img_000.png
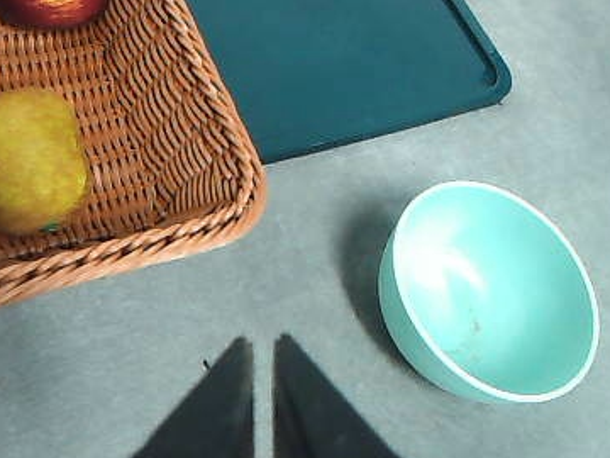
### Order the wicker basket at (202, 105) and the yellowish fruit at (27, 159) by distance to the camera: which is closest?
the yellowish fruit

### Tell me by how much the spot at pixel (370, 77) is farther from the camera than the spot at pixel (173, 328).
about 12.9 centimetres

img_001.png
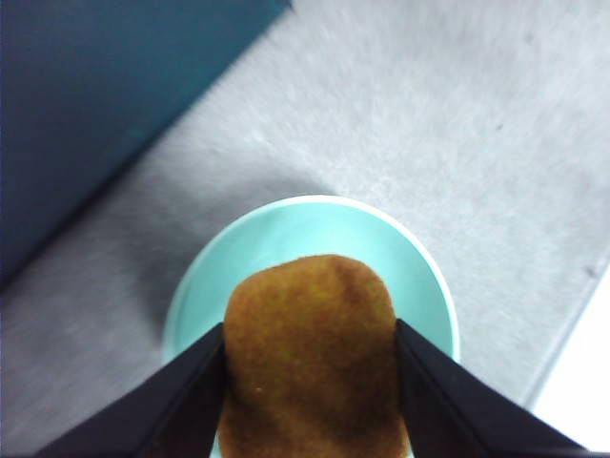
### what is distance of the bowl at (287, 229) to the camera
about 20.5 centimetres

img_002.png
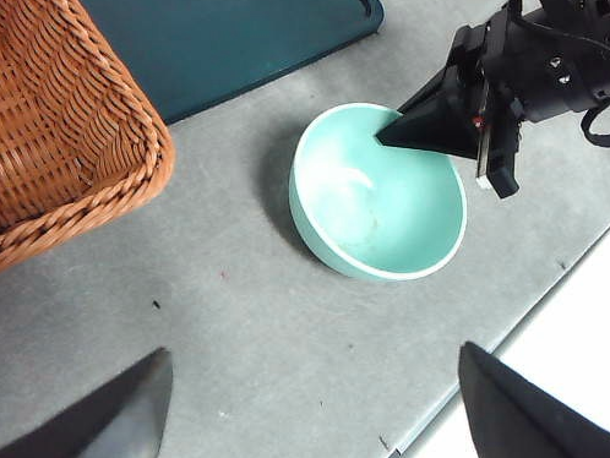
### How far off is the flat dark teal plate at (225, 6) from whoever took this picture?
about 42.0 centimetres

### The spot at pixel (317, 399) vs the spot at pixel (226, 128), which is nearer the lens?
the spot at pixel (317, 399)

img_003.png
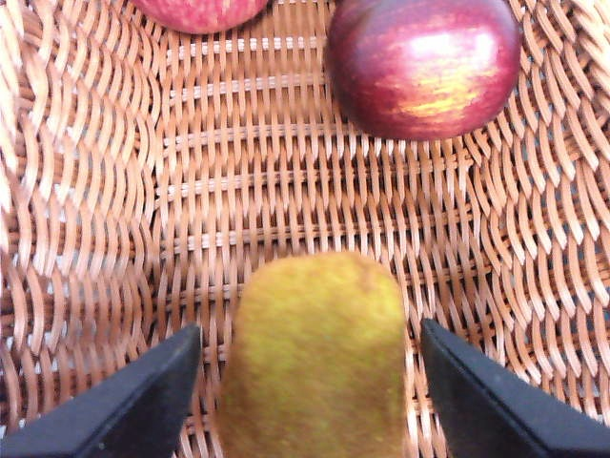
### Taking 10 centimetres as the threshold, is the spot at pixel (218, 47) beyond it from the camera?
yes

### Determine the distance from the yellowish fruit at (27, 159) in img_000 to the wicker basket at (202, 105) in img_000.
about 9.2 centimetres

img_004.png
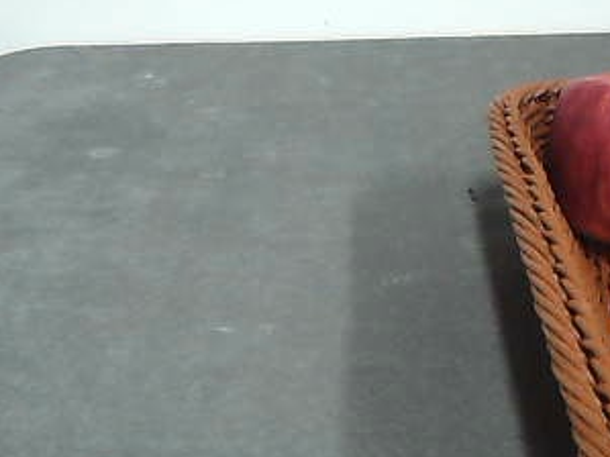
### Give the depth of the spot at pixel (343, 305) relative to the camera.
about 38.9 centimetres

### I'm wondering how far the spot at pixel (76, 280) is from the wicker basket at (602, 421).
about 25.8 centimetres

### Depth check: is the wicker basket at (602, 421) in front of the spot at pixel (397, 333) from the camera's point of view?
yes

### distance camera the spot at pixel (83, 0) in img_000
about 38.9 centimetres

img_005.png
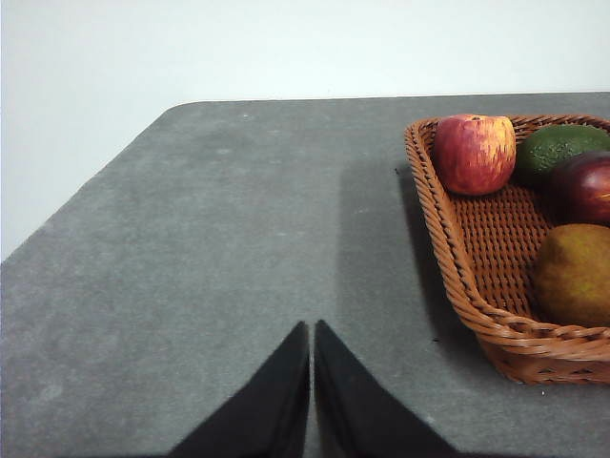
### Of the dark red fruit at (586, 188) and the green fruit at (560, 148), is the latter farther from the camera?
yes

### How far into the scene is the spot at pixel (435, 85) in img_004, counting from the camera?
about 63.4 centimetres

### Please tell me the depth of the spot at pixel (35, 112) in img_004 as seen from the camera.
about 61.0 centimetres

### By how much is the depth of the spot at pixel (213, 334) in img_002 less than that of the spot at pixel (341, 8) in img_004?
38.8 centimetres

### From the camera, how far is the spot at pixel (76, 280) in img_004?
about 41.3 centimetres

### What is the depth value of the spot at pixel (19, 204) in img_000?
about 32.9 centimetres

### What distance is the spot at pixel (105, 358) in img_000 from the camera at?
about 36.5 centimetres

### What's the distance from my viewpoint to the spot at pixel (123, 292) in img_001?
about 21.5 centimetres

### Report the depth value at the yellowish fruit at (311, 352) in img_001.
about 10.5 centimetres

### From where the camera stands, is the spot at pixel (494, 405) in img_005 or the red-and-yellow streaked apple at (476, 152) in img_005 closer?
the spot at pixel (494, 405) in img_005

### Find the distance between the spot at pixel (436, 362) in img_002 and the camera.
about 37.3 centimetres

